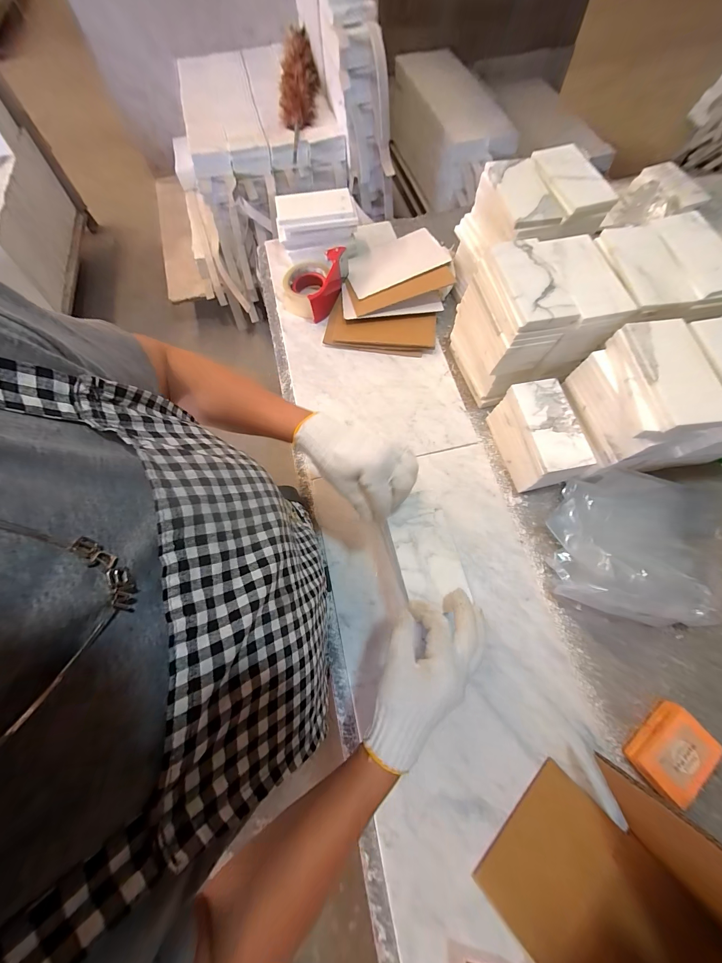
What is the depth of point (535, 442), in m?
0.458
